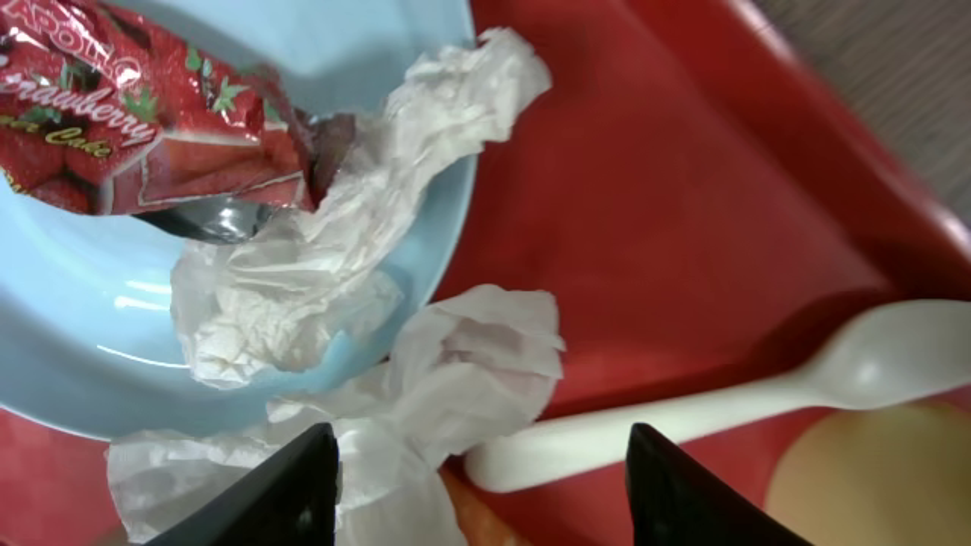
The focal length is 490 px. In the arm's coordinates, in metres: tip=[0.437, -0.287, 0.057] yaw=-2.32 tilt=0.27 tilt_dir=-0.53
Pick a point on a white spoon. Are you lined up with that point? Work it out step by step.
White spoon: at (895, 358)
Going straight down, the gripper lands at: (490, 385)
Offset right in the image ≈ 0.113 m
Offset up in the image ≈ 0.004 m
Image right, in the arm's axes = (cos(yaw), sin(yaw)) = (cos(-2.32), sin(-2.32)) = (-0.681, -0.732)
Image up, in the arm's axes = (-sin(yaw), cos(yaw)) = (0.732, -0.681)
Move = offset right * image right + offset up * image up = 0.113 * (-0.681, -0.732) + 0.004 * (0.732, -0.681) = (-0.074, -0.085) m
Target = tip + move = (0.437, -0.287) + (-0.074, -0.085) = (0.363, -0.372) m
Length of the move = sqrt((-0.074)^2 + (-0.085)^2) = 0.113 m
Lined up (within 0.02 m)? 0.113 >= 0.02, so no
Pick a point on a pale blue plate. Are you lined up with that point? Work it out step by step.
Pale blue plate: at (96, 379)
Going straight down, the gripper lands at: (490, 385)
Offset right in the image ≈ -0.123 m
Offset up in the image ≈ -0.010 m
Image right, in the arm's axes = (cos(yaw), sin(yaw)) = (cos(-2.32), sin(-2.32)) = (-0.681, -0.732)
Image up, in the arm's axes = (-sin(yaw), cos(yaw)) = (0.732, -0.681)
Move = offset right * image right + offset up * image up = -0.123 * (-0.681, -0.732) + (-0.010) * (0.732, -0.681) = (0.076, 0.097) m
Target = tip + move = (0.437, -0.287) + (0.076, 0.097) = (0.513, -0.190) m
Length of the move = sqrt(0.076^2 + 0.097^2) = 0.123 m
Lined up (within 0.02 m)? 0.123 >= 0.02, so no
